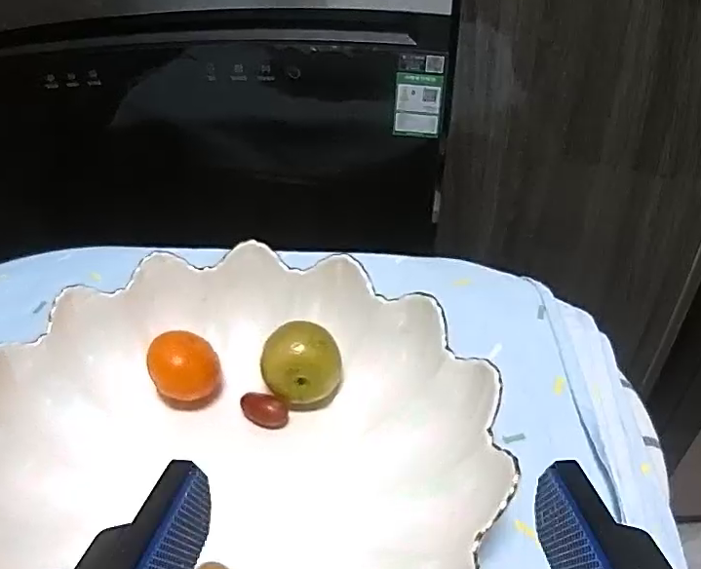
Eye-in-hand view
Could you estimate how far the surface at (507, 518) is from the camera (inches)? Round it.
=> 12in
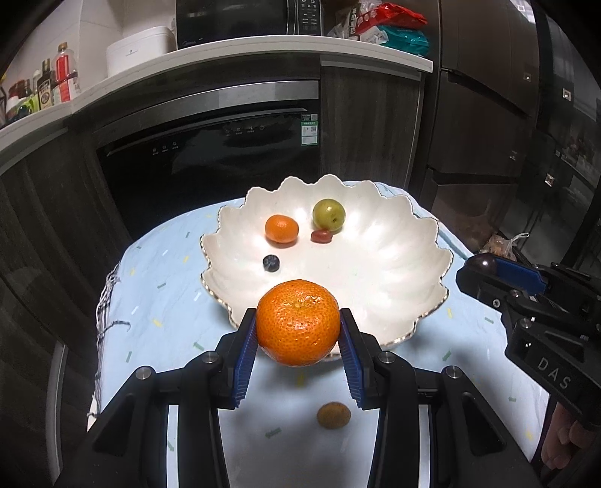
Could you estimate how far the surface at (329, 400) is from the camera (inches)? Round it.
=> 7in
